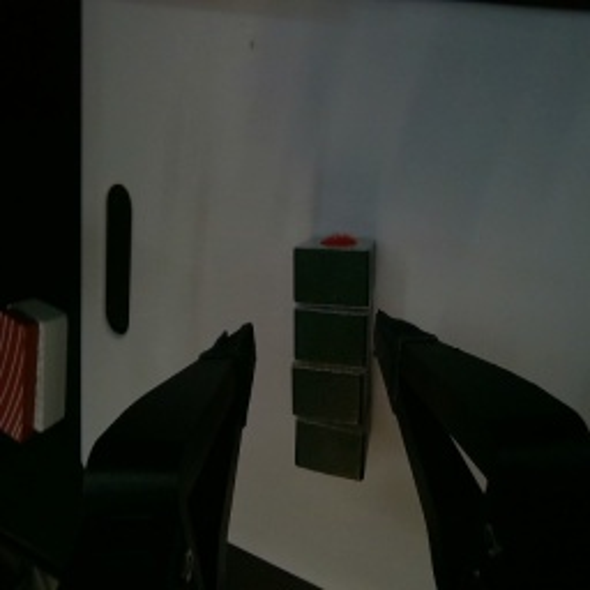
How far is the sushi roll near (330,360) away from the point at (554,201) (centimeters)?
11.5 cm
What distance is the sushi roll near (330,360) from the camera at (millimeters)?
169 mm
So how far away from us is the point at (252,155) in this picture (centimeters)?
20.1 cm
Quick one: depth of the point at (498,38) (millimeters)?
158 mm
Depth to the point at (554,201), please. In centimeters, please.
16.2 cm
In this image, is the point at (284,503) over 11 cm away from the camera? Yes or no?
yes
